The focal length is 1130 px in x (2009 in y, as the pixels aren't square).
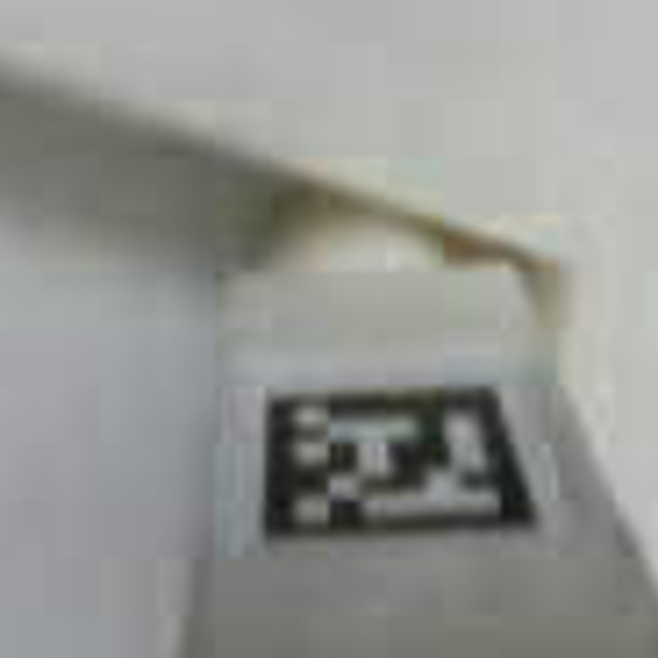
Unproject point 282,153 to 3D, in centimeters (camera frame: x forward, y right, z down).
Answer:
(11.7, -0.5, -1.0)

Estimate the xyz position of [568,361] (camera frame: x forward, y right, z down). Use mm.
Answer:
(121, 26, 2)

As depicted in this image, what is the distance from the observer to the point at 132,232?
0.468 ft

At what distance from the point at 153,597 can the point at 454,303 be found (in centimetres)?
5.6

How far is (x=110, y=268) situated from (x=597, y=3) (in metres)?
0.063

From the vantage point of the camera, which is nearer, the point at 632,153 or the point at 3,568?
the point at 632,153

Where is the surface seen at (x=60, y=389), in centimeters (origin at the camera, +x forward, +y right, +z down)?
(14.5, -3.4, 0.4)

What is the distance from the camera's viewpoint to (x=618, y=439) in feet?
0.401

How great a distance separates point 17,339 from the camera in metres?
0.144

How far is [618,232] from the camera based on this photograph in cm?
11.9

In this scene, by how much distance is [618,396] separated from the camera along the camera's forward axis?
122 millimetres

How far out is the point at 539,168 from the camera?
0.388 feet

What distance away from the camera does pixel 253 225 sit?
0.143 m

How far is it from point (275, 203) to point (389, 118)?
28 millimetres

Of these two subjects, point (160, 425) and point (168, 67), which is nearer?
point (168, 67)

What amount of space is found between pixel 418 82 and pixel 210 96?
0.070ft

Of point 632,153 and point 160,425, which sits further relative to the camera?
point 160,425

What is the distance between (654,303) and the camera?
0.395 ft

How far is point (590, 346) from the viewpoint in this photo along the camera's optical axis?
0.121 metres

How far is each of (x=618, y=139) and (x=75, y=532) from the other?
0.245ft
